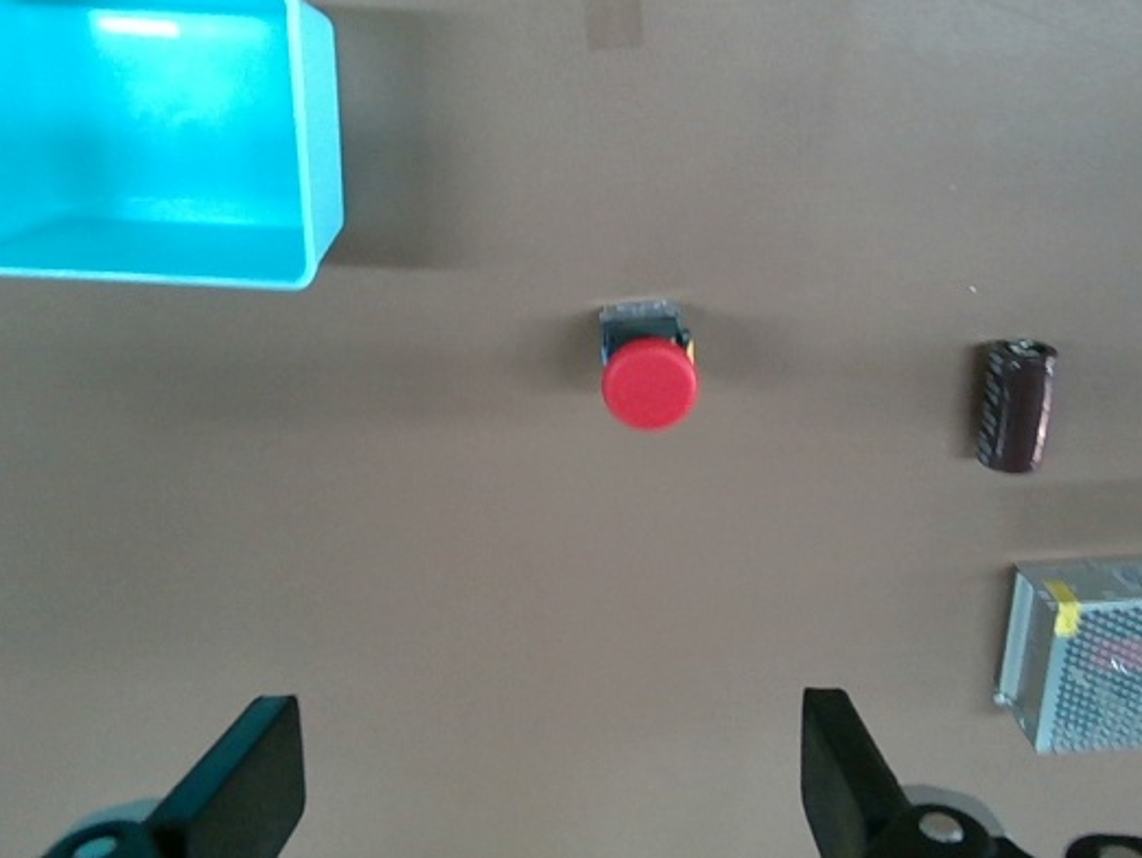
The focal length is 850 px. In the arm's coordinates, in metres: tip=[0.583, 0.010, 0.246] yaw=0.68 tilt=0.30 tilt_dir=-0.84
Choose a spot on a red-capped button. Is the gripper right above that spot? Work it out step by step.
Red-capped button: at (650, 379)
Where the gripper would land: (578, 319)
Error right in the picture ≈ 0.029 m
Error up in the picture ≈ -0.003 m
Picture right, in the arm's axes = (cos(yaw), sin(yaw)) = (cos(0.68), sin(0.68)) = (0.778, 0.629)
Picture up, in the arm's axes = (-sin(yaw), cos(yaw)) = (-0.629, 0.778)
Move = error right × picture right + error up × picture up = 0.029 × (0.778, 0.629) + (-0.003) × (-0.629, 0.778) = (0.024, 0.016) m
Goal = tip + move = (0.583, 0.010) + (0.024, 0.016) = (0.607, 0.026) m
Distance to move = √(0.024² + 0.016²) = 0.029 m
Lined up (within 0.02 m)? 0.029 ≥ 0.02, so no
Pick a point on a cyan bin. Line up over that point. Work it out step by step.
Cyan bin: at (123, 134)
Where the gripper would land: (578, 319)
Error right in the picture ≈ -0.197 m
Error up in the picture ≈ 0.089 m
Picture right, in the arm's axes = (cos(yaw), sin(yaw)) = (cos(0.68), sin(0.68)) = (0.778, 0.629)
Picture up, in the arm's axes = (-sin(yaw), cos(yaw)) = (-0.629, 0.778)
Move = error right × picture right + error up × picture up = -0.197 × (0.778, 0.629) + 0.089 × (-0.629, 0.778) = (-0.209, -0.055) m
Goal = tip + move = (0.583, 0.010) + (-0.209, -0.055) = (0.374, -0.045) m
Distance to move = √((-0.209)² + (-0.055)²) = 0.216 m
Lined up before the move (within 0.02 m)? 0.216 ≥ 0.02, so no
